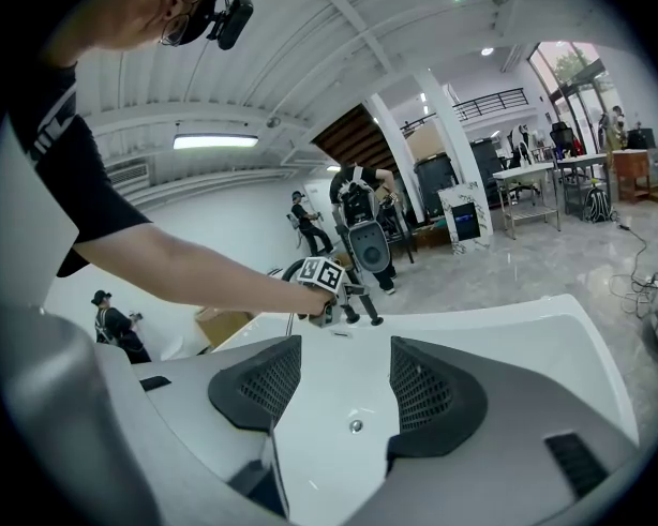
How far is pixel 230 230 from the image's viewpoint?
2.859 m

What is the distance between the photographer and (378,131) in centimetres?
265.4

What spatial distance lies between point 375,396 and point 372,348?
146 mm

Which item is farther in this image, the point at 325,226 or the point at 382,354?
the point at 325,226

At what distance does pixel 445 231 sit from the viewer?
200.2cm

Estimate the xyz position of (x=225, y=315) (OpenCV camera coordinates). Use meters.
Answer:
(-1.345, 0.677, 1.880)

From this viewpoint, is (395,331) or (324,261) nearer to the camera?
(324,261)

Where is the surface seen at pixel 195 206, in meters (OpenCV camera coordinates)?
(-2.421, -1.004, 2.412)

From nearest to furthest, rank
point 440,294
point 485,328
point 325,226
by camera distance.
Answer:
point 485,328 < point 440,294 < point 325,226

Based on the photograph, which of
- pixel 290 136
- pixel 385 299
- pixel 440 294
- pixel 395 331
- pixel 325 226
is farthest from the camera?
pixel 325 226

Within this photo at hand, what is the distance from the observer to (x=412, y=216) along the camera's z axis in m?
2.521

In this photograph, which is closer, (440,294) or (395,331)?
(395,331)

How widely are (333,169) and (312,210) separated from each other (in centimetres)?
159.1

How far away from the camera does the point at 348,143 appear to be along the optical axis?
9.806ft

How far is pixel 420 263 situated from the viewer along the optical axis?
1963 millimetres

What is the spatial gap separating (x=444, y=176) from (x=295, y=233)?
331.7 cm

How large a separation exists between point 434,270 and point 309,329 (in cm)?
163.6

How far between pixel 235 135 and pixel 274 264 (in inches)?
96.64

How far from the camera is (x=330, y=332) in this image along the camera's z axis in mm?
603

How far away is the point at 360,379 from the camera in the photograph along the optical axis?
1.183ft

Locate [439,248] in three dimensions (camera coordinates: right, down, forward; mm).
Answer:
(1627, -220, 2067)

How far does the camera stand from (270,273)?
3299mm

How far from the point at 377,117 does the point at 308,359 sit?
327.5cm
